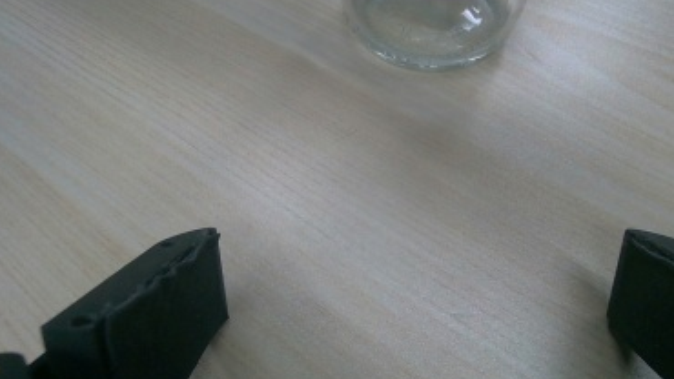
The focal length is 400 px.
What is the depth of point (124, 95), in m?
0.130
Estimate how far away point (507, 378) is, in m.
0.092
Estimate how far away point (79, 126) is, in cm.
12.4
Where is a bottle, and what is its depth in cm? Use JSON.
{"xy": [428, 31], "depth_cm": 14.2}
